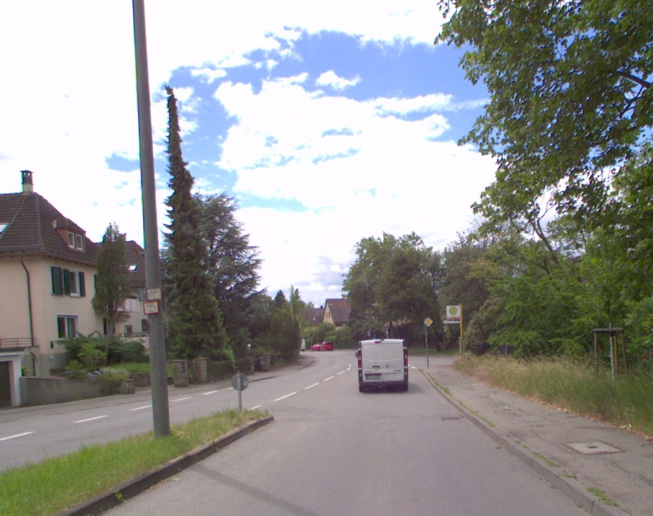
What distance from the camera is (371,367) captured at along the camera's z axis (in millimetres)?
18647

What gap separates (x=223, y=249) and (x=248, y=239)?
2654mm

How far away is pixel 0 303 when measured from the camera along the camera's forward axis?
32194mm

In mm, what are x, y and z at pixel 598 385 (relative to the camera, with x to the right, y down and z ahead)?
(4893, 2249, 9070)

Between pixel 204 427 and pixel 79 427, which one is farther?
pixel 79 427

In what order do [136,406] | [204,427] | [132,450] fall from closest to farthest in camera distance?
[132,450], [204,427], [136,406]

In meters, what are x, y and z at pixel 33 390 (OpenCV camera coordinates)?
(-13.39, 6.16, 25.38)

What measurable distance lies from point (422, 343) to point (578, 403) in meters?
61.3

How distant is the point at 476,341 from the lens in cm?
2799

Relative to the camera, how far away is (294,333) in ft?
155

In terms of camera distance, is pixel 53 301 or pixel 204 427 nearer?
pixel 204 427

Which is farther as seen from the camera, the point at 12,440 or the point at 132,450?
the point at 12,440

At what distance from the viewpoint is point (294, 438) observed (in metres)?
9.28

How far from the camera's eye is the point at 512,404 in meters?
11.8

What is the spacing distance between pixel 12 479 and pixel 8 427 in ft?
33.7

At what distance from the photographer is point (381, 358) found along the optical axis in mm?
18636

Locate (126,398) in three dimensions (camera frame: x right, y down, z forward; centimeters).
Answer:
(-801, 571, 2195)

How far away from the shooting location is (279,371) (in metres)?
38.6

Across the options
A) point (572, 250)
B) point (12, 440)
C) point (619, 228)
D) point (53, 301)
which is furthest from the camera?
point (53, 301)

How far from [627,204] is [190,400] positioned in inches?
616

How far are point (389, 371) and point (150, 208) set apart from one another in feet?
38.4

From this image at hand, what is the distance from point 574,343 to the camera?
56.8 ft

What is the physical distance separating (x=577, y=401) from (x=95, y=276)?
35.0 meters
